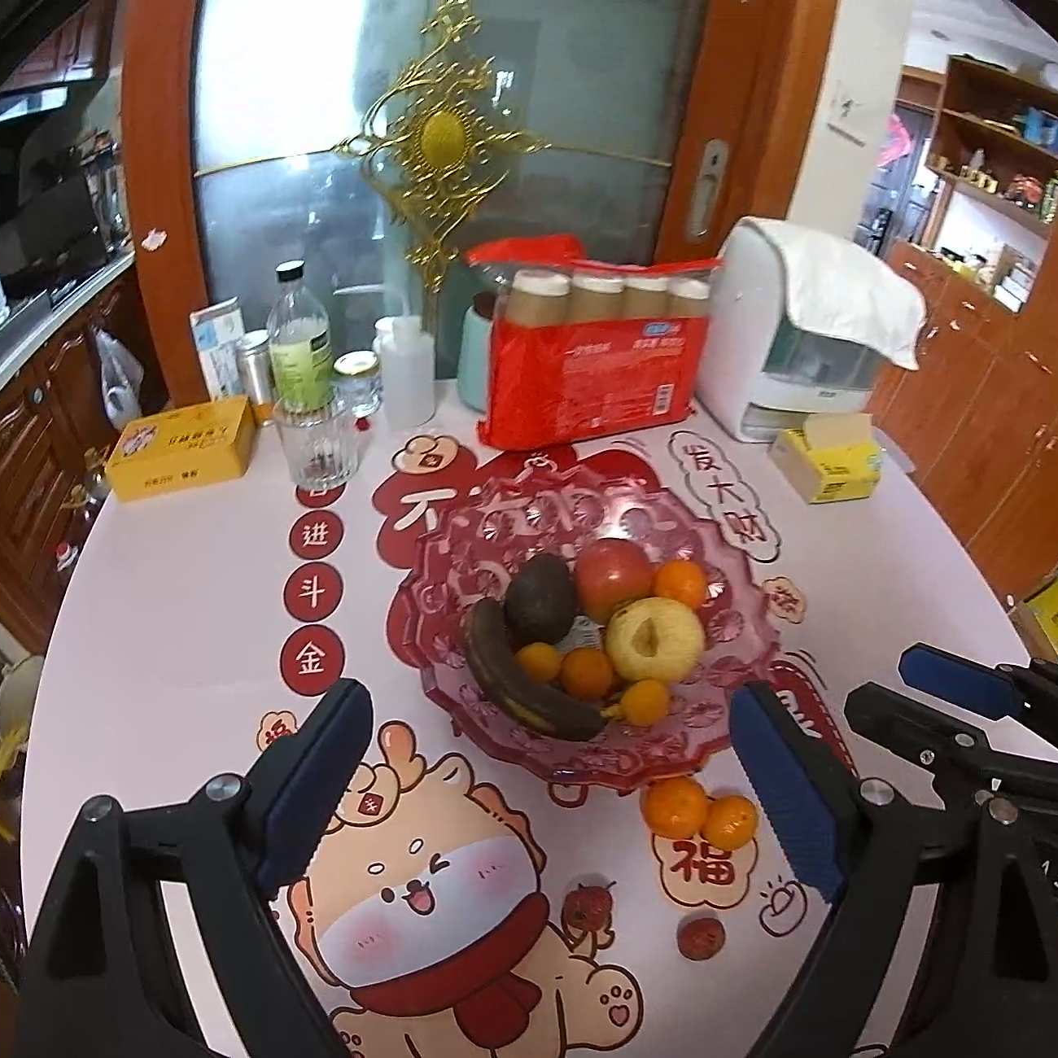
Prompt: Ignore everything else; how wide is the dark avocado at 540,604?
1) 5 in
2) 2 in
Response: 2

Prompt: With the gripper opened to 2 in, will the red apple at 613,570 fit between the fingers?
1) No
2) Yes
Response: 1

